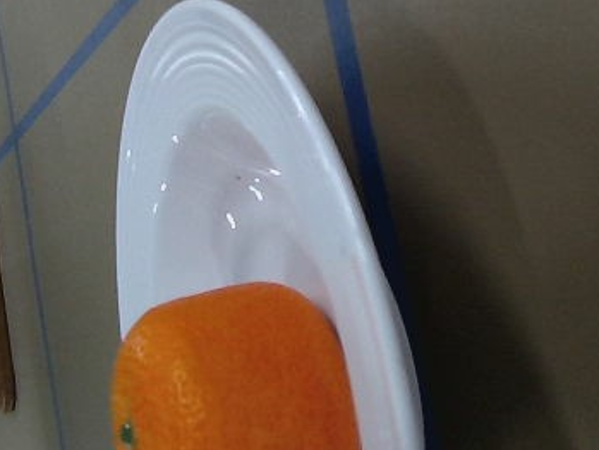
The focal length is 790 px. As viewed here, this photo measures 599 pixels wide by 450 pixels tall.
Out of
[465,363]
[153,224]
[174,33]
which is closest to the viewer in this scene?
[465,363]

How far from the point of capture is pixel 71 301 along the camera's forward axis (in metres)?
0.493

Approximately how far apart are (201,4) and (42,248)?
372mm

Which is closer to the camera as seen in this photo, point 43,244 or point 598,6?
point 598,6

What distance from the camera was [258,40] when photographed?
0.181m

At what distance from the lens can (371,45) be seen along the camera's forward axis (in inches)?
8.22

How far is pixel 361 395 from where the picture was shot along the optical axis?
0.517ft

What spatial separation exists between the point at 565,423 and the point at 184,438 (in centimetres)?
8.3

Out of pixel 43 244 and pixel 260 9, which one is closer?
pixel 260 9

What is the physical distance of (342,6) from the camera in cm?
21.7

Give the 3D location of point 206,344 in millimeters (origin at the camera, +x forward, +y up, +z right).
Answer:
(191, -28, -22)

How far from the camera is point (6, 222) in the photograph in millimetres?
621

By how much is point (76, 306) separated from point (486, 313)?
1.134 feet

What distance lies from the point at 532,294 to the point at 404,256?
0.044 metres

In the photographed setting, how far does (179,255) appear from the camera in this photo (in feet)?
0.918

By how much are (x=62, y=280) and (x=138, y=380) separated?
0.323 m

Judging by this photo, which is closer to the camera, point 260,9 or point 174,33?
point 174,33

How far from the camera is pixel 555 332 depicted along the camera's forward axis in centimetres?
17.0

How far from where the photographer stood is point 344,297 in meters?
0.161

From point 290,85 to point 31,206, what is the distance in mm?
420

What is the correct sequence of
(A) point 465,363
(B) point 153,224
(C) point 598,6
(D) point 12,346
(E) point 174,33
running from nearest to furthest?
(C) point 598,6 → (A) point 465,363 → (E) point 174,33 → (B) point 153,224 → (D) point 12,346

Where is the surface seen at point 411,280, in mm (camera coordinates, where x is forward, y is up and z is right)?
(209, -15, 29)

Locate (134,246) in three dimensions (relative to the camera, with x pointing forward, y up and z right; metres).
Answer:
(0.299, -0.008, -0.061)
